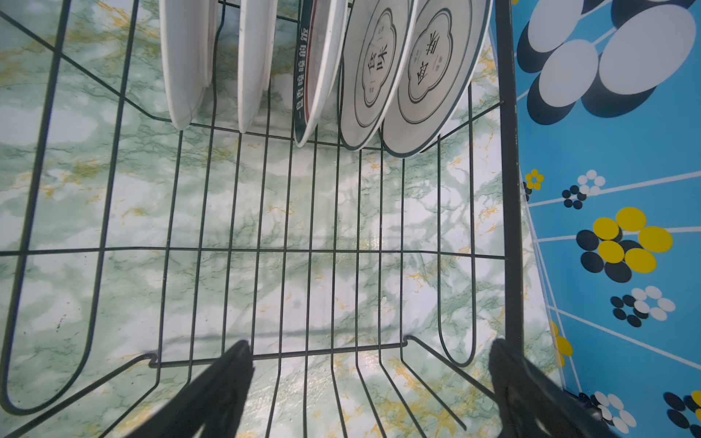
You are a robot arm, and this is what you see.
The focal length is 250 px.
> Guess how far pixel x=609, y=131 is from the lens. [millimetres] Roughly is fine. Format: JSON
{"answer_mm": 308}
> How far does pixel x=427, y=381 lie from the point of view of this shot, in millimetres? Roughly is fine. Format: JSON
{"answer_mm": 306}
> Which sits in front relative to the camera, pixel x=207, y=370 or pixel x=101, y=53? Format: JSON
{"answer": "pixel x=207, y=370"}
